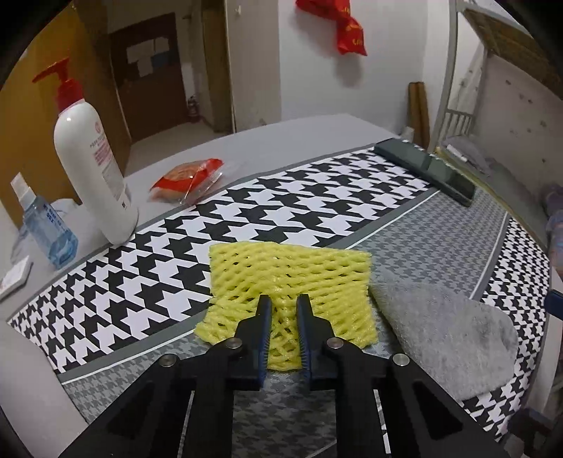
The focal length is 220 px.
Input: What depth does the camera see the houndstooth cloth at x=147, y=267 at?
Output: ~15.7 centimetres
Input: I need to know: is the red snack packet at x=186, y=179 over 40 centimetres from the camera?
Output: no
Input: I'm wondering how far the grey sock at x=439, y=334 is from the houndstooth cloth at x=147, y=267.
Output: ~21.8 centimetres
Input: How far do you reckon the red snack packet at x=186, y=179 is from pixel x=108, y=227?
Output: ~9.4 centimetres
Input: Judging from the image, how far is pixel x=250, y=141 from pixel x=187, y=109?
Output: ~347.7 centimetres
